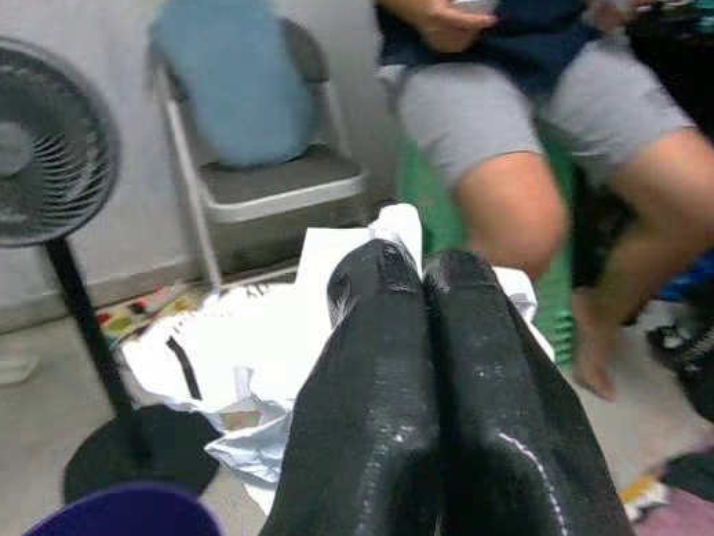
- the crumpled white paper located at (244,349) camera range: 4.7 inches
- straight-line distance the crumpled white paper located at (244,349) to pixel (214,411): 0.5 inches
- pixel (106,361) z-depth: 37.3 inches
- proximity winner pixel (195,201) vs pixel (429,48): pixel (429,48)
